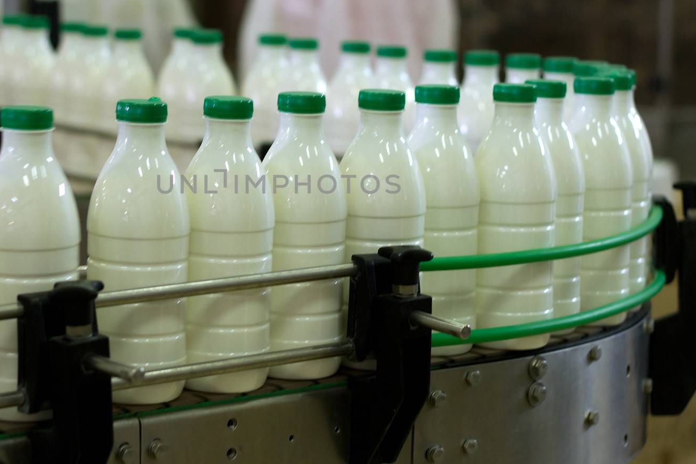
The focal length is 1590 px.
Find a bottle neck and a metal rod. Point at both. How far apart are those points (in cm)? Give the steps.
Bottle neck: at (141, 137), depth ≈ 131.7 cm
Metal rod: at (226, 284), depth ≈ 128.0 cm
Offset across the image ≈ 13.9 cm
Depth offset = 131.7 - 128.0 = 3.7 cm
Total distance = √(offset across the image² + depth offset²) = √(13.9² + 3.7²) = 14.4 cm
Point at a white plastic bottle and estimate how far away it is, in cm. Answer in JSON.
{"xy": [19, 243], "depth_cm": 124.9}
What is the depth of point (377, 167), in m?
1.398
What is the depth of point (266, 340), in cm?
137.1
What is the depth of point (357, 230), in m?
1.407
